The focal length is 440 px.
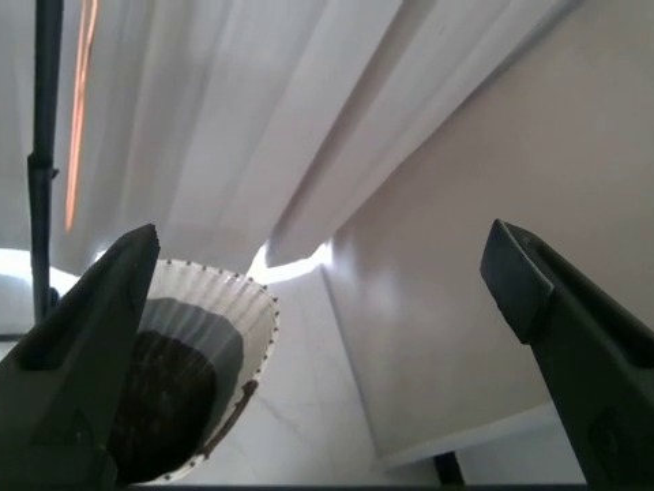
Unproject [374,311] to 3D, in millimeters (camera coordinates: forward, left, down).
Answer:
(1420, -144, 210)

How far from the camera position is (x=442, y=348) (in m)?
1.23

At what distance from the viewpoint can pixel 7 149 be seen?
887 mm

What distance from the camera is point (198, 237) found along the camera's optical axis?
1.29 meters

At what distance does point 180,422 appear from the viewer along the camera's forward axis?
0.99 m

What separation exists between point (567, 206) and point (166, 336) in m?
0.97

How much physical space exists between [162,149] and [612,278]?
99.2cm

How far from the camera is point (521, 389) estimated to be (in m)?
1.06

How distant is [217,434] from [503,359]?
2.373 feet

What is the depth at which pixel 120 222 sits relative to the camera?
3.658 feet

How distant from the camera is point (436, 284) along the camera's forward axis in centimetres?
124.3

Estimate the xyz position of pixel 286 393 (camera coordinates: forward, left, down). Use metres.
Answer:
(1.281, 0.121, 0.433)

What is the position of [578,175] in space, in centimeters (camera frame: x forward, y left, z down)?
(97.6, -53.0, -14.9)

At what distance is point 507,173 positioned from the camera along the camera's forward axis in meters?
1.10

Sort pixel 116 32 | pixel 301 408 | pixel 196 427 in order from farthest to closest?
1. pixel 301 408
2. pixel 196 427
3. pixel 116 32

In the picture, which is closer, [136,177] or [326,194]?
[136,177]

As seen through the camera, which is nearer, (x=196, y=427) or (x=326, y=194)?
(x=196, y=427)

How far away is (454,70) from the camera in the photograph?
3.463 feet

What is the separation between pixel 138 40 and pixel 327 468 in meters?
1.16

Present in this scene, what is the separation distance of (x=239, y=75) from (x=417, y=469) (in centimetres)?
126.8

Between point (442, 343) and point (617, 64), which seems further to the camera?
point (442, 343)

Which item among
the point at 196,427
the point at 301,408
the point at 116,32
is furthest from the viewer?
the point at 301,408

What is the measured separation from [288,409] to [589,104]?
3.458 ft
